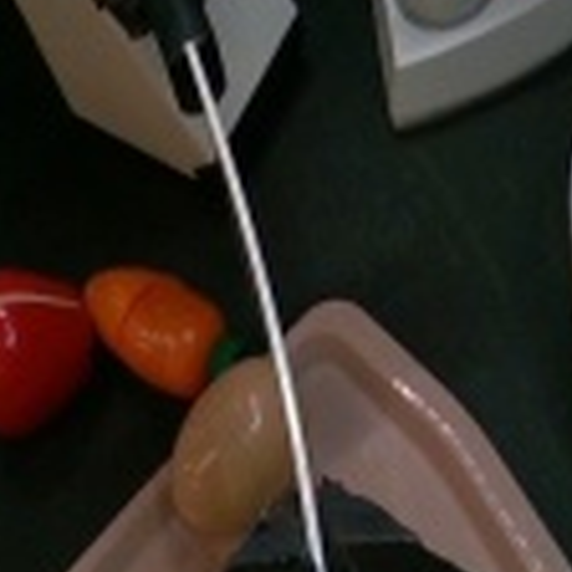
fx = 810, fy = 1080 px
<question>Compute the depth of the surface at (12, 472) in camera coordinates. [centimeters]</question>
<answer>37.6 cm</answer>
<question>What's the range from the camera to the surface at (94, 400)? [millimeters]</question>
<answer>381 mm</answer>
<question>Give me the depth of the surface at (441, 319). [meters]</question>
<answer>0.355 m</answer>
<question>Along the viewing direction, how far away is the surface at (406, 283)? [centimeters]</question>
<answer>36.8 cm</answer>
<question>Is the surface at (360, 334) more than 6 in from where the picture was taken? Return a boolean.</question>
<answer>True</answer>
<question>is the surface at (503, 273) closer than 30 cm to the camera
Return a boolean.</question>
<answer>False</answer>
